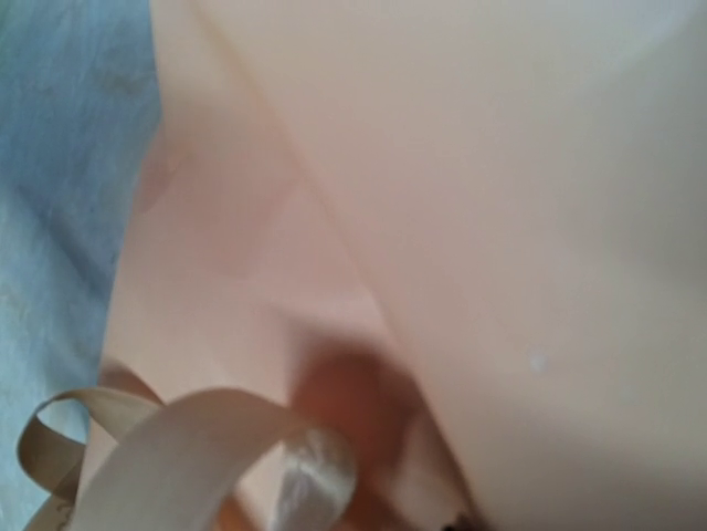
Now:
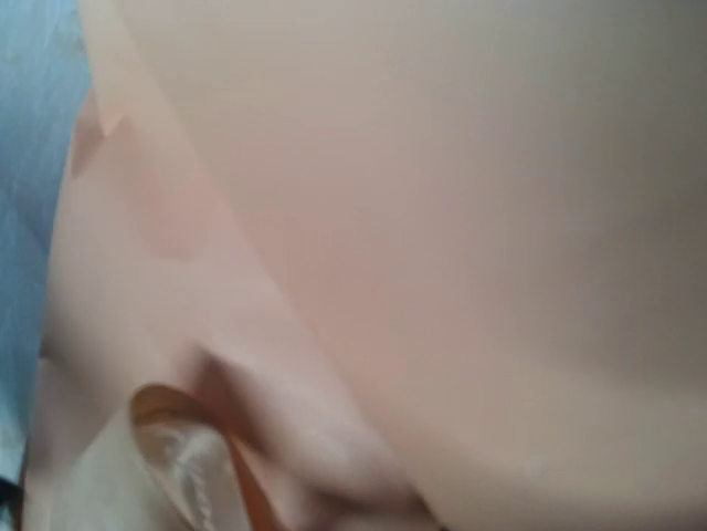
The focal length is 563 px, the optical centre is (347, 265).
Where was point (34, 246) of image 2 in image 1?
[71, 270]
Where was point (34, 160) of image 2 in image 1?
[71, 189]
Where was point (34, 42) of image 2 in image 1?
[69, 76]
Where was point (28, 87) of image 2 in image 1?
[63, 119]
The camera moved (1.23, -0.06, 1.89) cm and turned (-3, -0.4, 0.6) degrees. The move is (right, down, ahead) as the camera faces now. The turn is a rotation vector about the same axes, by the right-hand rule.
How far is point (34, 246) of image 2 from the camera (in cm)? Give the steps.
In image 1: (71, 270)
Lens distortion: too large to triangulate
Depth by eye ≈ 24.7 cm
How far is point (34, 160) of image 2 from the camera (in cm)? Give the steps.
In image 1: (71, 189)
Lens distortion: too large to triangulate
Depth by eye ≈ 25.9 cm
